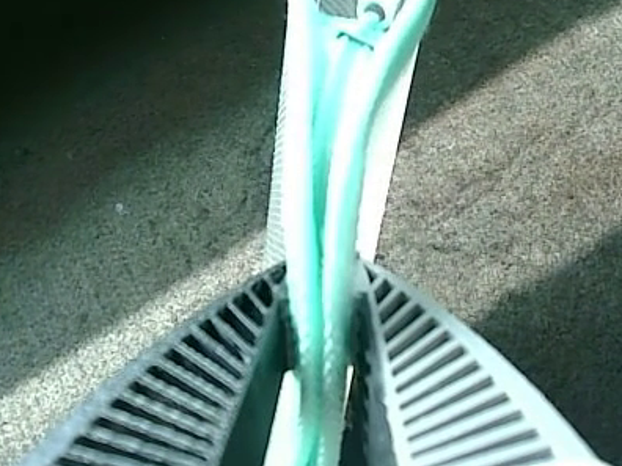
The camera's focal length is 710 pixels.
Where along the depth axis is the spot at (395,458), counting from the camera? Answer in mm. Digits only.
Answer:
89
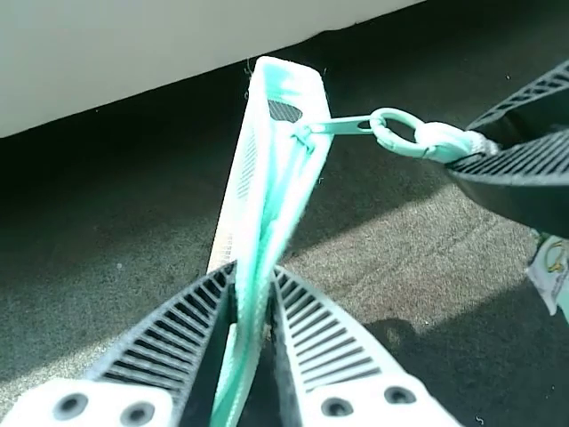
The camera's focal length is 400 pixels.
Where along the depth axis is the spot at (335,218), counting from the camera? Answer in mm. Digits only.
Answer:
350
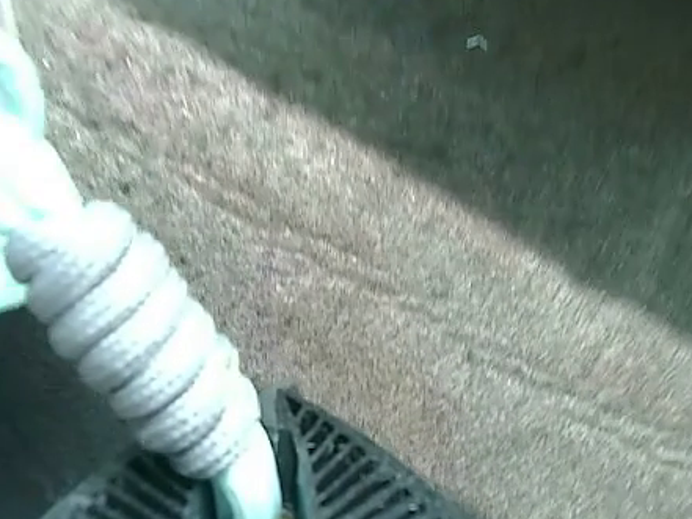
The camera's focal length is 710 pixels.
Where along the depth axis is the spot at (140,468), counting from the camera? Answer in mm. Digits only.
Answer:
105
